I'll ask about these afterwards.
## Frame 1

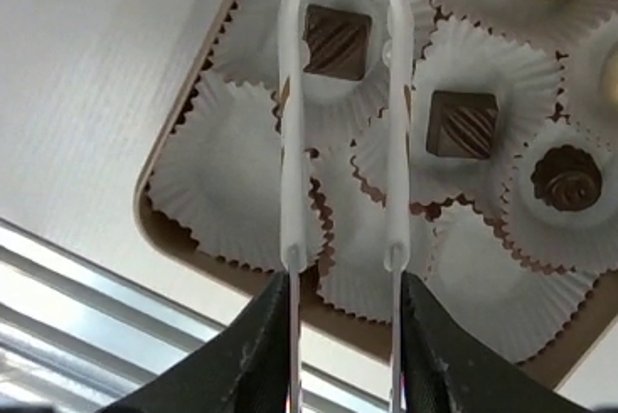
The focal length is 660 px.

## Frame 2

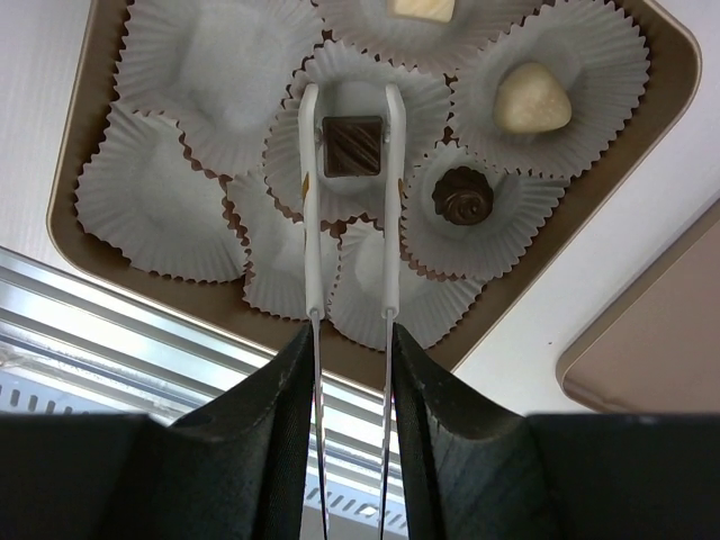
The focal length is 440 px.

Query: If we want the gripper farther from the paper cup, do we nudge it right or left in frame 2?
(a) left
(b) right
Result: a
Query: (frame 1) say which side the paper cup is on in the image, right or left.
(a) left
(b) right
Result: a
